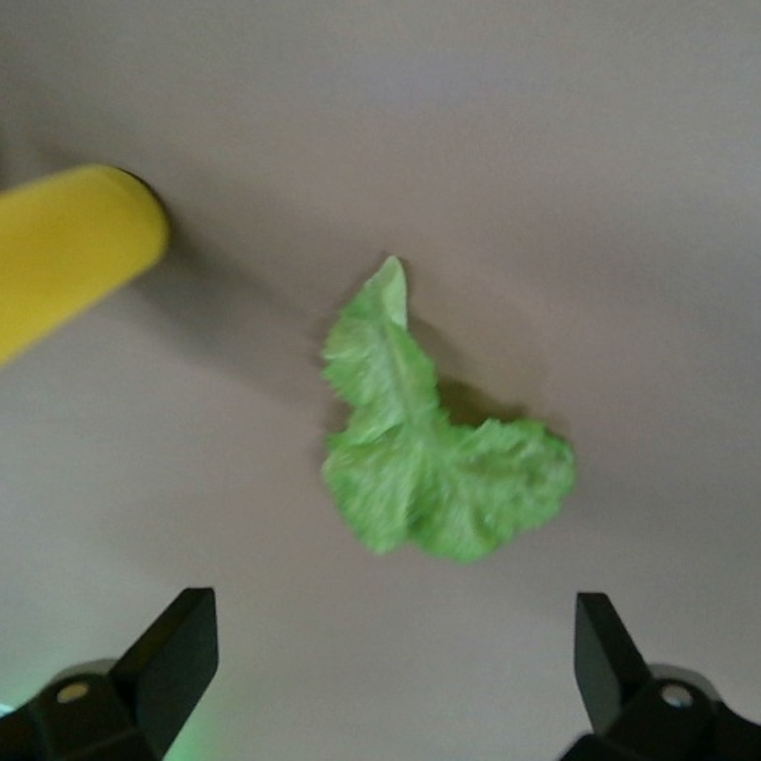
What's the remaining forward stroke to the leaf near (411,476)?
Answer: ~0.144m
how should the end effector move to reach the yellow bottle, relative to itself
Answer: Left: 0.124m; up: 0.096m; forward: 0.045m
